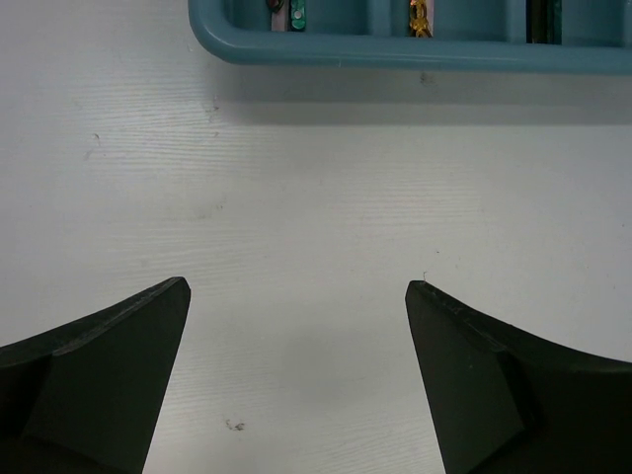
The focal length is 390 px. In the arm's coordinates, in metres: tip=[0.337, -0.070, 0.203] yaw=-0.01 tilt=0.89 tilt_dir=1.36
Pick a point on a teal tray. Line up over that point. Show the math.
Teal tray: at (479, 34)
Going straight down, the gripper lands at: (254, 259)
Gap right in the image: about 0.192 m
Gap up in the image: about 0.200 m
Image right, in the arm's axes = (cos(yaw), sin(yaw)) = (cos(-0.01), sin(-0.01)) = (1.000, -0.010)
Image up, in the arm's axes = (-sin(yaw), cos(yaw)) = (0.010, 1.000)
Move = gap right * image right + gap up * image up = 0.192 * (1.000, -0.010) + 0.200 * (0.010, 1.000) = (0.194, 0.198) m
New position = tip + move = (0.337, -0.070) + (0.194, 0.198) = (0.531, 0.128) m
Distance to move = sqrt(0.194^2 + 0.198^2) = 0.277 m
Already lined up (within 0.02 m)? 0.277 >= 0.02, so no
